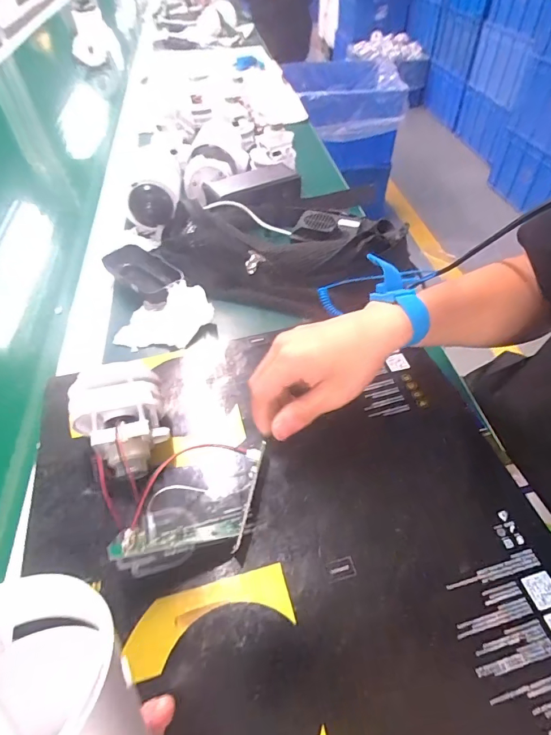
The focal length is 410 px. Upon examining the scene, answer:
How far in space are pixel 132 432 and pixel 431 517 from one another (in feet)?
0.761

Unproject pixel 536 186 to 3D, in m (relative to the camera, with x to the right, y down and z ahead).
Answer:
(1.241, -0.861, 1.973)

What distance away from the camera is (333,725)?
0.232 m

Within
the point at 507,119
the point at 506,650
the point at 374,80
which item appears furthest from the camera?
the point at 507,119

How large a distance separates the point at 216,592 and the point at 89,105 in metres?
1.397

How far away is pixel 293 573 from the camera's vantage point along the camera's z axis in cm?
28.3

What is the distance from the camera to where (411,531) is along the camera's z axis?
30.2 cm

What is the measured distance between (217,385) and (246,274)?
0.478 feet

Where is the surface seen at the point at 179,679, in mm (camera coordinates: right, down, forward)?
(-56, 182, 242)

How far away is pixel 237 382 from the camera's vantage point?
399 millimetres

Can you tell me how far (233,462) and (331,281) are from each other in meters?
0.230

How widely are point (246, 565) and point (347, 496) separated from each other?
0.298 ft

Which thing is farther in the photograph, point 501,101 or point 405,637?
point 501,101

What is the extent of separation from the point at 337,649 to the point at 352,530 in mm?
75

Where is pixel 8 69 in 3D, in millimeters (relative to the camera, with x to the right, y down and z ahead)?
(-794, -886, 1232)

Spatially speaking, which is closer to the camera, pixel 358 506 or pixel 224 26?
pixel 358 506

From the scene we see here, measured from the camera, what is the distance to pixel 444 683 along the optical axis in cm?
24.3

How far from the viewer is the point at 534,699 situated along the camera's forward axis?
0.775 ft

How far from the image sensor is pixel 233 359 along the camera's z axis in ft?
1.357

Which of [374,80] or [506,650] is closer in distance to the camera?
[506,650]

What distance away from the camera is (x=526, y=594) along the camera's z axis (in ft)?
0.892

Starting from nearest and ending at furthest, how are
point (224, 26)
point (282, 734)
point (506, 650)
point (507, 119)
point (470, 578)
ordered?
point (282, 734) < point (506, 650) < point (470, 578) < point (224, 26) < point (507, 119)

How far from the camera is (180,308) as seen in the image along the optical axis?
45.2 cm
